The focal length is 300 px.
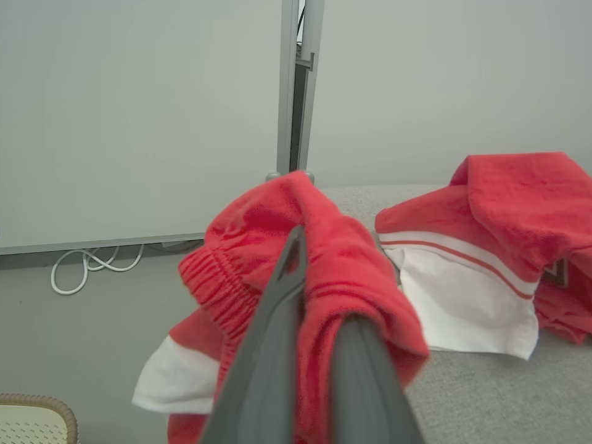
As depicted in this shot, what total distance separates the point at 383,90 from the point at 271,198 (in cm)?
64.8

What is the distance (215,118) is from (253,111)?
0.079 m

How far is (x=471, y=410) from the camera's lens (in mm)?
177

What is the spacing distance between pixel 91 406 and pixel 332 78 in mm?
744

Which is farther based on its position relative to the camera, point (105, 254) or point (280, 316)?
point (105, 254)

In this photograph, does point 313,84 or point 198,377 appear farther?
point 313,84

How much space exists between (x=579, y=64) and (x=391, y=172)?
0.559 m

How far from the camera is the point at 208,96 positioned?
1.972 feet

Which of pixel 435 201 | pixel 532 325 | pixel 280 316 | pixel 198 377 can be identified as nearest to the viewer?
pixel 280 316

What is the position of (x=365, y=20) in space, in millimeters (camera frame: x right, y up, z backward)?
(136, 395, -570)

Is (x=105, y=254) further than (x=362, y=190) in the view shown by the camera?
Yes

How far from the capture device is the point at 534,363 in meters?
0.198

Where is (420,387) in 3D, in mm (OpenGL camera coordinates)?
(82, -109, -192)

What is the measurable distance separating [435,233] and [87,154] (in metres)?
0.665

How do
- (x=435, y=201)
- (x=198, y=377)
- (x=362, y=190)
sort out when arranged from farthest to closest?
(x=362, y=190)
(x=435, y=201)
(x=198, y=377)

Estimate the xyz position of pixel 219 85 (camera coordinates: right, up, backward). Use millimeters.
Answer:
(-148, 267, -593)

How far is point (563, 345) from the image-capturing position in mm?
208

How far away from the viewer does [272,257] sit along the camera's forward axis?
10.3cm

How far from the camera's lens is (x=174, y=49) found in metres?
0.545

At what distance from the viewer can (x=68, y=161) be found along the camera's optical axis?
2.024ft

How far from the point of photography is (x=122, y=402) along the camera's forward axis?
51.5cm

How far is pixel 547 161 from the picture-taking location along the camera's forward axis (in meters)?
0.179

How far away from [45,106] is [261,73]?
39.8 centimetres
